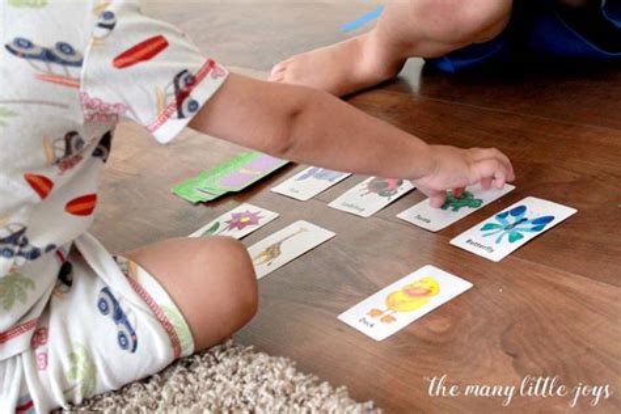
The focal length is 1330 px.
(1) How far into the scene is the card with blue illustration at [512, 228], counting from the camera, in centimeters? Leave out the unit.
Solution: 93.3
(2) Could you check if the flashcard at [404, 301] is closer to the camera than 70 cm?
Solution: no
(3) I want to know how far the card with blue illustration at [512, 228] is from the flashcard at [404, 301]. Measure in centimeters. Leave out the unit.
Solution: 10.7
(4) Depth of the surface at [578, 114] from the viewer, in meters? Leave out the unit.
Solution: 1.082
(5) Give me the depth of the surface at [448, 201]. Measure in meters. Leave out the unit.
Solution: 0.982
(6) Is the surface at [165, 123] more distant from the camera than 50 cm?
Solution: yes
